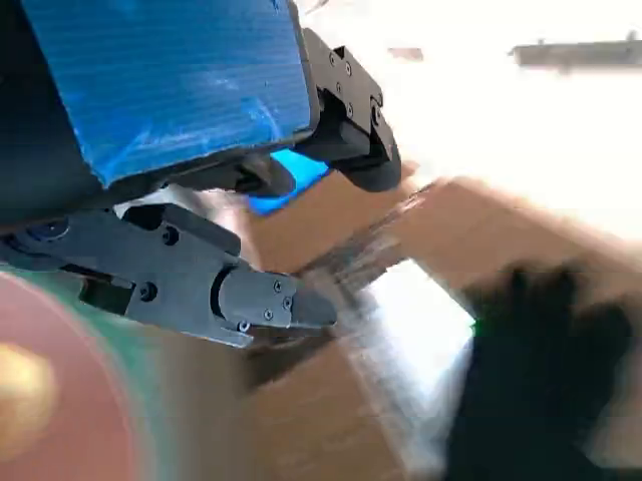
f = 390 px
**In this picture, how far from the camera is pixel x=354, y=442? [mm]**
Approx. 1934 millimetres.

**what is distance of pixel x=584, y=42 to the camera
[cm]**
Approx. 251.8 centimetres.

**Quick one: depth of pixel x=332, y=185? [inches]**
Approx. 106.5 inches.

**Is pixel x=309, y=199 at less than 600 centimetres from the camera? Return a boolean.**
True

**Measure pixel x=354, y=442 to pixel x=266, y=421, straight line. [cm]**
Approx. 50.2 centimetres.

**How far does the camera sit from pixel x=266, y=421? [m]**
Approx. 2.129 metres.

